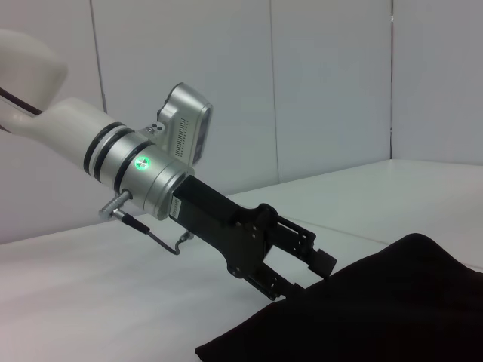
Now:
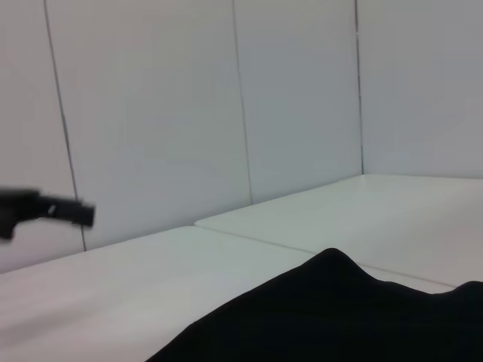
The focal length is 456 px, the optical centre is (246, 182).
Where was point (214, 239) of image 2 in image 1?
hidden
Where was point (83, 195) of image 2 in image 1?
hidden
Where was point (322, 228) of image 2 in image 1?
[348, 209]
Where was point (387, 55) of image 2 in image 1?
[423, 39]
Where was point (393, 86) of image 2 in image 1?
[427, 70]
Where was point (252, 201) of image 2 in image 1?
[279, 180]
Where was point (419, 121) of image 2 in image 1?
[452, 107]
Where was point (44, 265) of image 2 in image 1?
[81, 230]
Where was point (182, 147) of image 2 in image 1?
[213, 123]
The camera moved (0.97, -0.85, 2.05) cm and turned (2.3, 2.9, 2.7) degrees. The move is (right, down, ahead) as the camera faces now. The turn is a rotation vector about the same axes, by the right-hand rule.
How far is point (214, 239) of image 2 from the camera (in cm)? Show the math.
Match in image 1: hidden, so can't triangulate
Depth by eye: about 79.1 cm
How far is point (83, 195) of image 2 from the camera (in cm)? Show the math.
Match in image 1: hidden, so can't triangulate
Depth by eye: about 80.4 cm
